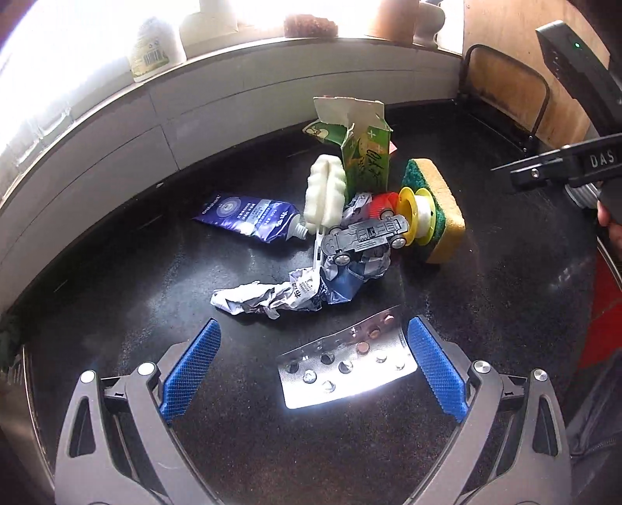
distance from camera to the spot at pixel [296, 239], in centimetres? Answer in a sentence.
I'd say 24.8 centimetres.

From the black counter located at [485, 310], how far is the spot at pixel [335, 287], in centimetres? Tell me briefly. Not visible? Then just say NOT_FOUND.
~16.0 centimetres

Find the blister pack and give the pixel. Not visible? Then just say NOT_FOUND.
[346, 363]

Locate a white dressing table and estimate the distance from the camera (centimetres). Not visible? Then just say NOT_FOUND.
NOT_FOUND

